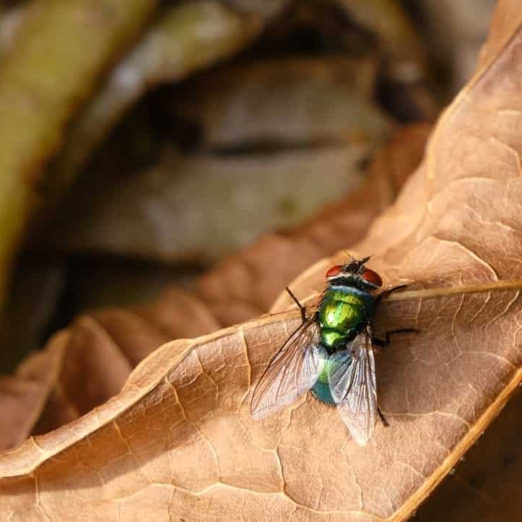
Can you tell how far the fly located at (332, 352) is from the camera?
9 cm
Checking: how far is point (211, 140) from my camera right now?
12 cm
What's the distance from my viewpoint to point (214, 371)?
9 cm
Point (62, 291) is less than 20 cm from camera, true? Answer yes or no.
yes
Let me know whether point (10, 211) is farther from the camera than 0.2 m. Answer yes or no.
no
